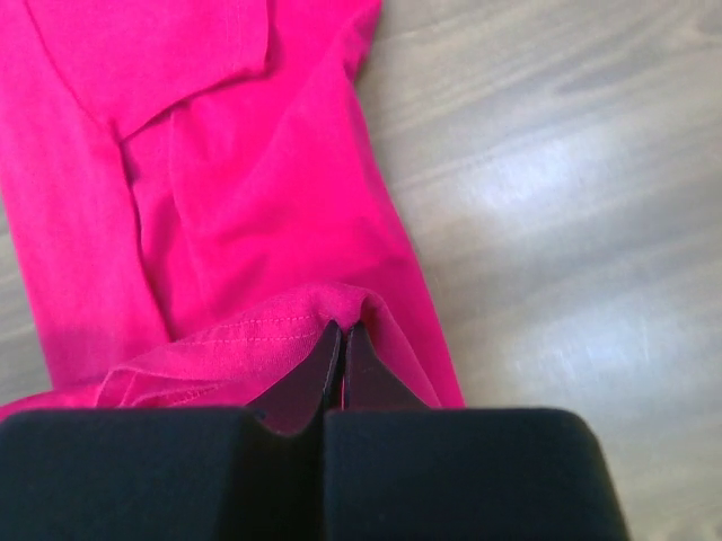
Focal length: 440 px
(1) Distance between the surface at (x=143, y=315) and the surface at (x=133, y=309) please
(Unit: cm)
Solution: That's roughly 0.7 centimeters.
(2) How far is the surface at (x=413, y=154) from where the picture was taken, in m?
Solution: 0.206 meters or so.
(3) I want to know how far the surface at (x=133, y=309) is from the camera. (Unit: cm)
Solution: 23.7 centimeters.
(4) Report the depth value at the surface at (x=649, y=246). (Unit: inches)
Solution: Maybe 7.5 inches.
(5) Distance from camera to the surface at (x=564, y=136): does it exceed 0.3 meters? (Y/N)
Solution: N
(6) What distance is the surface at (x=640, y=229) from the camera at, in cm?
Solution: The depth is 19.0 centimeters.
